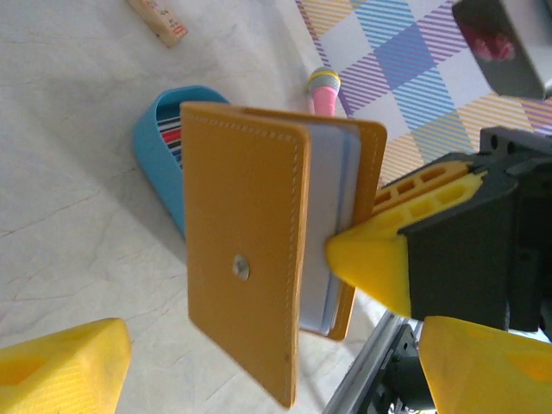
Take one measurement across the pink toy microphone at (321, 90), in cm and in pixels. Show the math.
True size: about 4.7 cm
Opposite edges: (308, 88), (336, 93)
Apparent size = sqrt((336 - 308)^2 + (93 - 88)^2) = 28 px
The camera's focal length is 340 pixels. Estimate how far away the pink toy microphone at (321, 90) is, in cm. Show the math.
Distance = focal length * true size / apparent size = 340 * 4.7 / 28 = 57.1 cm
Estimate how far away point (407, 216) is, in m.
0.123
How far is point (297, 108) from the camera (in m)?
0.515
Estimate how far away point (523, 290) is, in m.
0.116
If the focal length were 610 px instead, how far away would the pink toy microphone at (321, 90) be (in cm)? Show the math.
Distance = focal length * true size / apparent size = 610 * 4.7 / 28 = 102.4 cm
